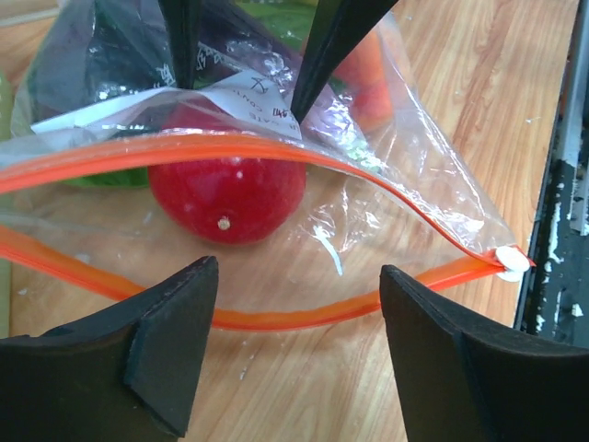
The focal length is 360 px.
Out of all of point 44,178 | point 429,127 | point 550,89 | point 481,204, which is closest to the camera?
point 44,178

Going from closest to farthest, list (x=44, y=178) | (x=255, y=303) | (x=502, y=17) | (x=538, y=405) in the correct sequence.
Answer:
(x=538, y=405) → (x=44, y=178) → (x=255, y=303) → (x=502, y=17)

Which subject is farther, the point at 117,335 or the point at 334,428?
the point at 334,428

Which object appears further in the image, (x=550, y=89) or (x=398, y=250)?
(x=550, y=89)

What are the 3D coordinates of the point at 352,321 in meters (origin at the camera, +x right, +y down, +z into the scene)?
(0.027, 0.052, 0.190)

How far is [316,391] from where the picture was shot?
0.564 feet

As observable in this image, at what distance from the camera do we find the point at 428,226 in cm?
22.4

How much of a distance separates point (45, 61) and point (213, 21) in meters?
0.081

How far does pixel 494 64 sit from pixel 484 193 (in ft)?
0.483

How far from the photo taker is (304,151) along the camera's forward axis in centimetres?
10.6

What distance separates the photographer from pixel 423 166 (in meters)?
0.244

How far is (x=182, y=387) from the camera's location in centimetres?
10.8

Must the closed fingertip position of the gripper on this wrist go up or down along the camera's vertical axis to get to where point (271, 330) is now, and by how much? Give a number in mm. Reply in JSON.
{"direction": "down", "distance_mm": 33}

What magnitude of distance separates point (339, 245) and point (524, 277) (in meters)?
0.114

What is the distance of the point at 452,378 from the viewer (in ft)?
0.259

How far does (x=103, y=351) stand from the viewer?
64 mm

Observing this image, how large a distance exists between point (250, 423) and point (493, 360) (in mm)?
133

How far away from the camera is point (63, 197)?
0.688 ft

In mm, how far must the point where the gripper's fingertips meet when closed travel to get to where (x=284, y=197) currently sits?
32

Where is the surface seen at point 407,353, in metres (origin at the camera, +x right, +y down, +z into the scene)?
(0.033, 0.040, 0.111)

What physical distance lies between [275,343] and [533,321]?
146 millimetres

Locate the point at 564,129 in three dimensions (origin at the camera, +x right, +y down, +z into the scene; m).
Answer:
(0.210, -0.075, 0.282)

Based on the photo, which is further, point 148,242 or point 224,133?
point 148,242

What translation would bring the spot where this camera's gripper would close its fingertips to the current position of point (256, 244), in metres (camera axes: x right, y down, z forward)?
(-0.024, -0.007, 0.057)

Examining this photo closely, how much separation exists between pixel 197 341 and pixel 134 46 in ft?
0.435

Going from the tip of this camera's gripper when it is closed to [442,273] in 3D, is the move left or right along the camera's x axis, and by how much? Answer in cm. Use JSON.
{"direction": "right", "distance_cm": 7.0}

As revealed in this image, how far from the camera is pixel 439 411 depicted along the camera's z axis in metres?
0.086
